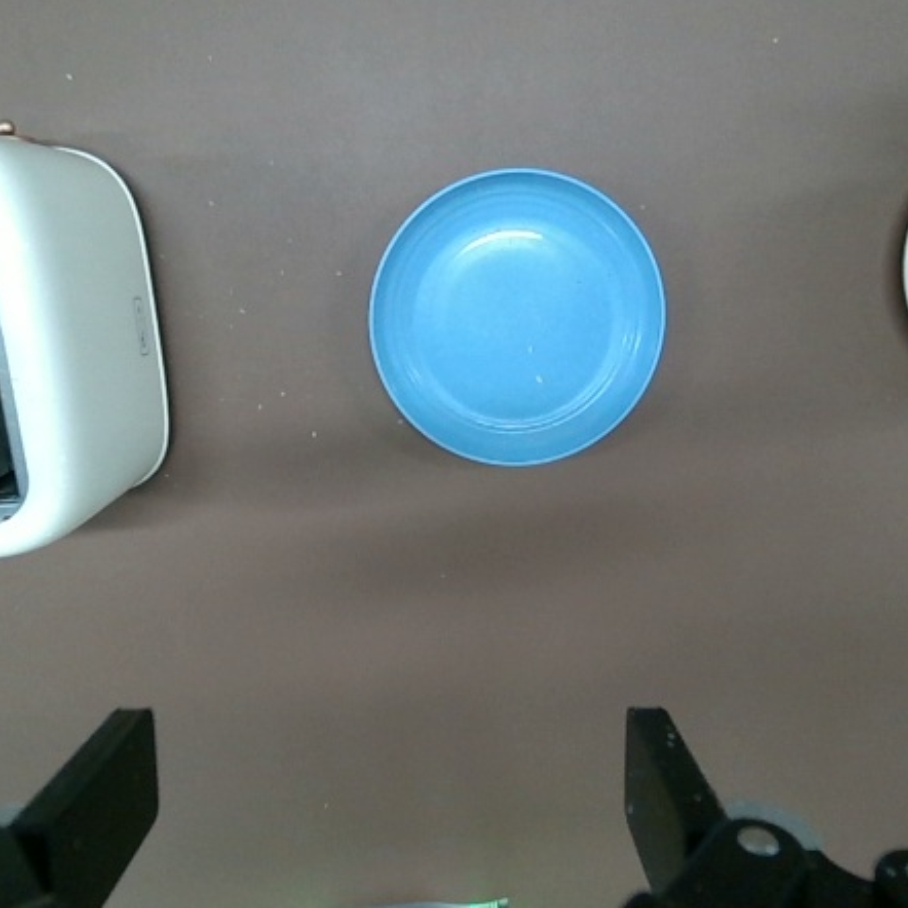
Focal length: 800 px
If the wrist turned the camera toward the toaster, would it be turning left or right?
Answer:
left
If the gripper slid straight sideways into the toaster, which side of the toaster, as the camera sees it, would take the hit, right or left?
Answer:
right
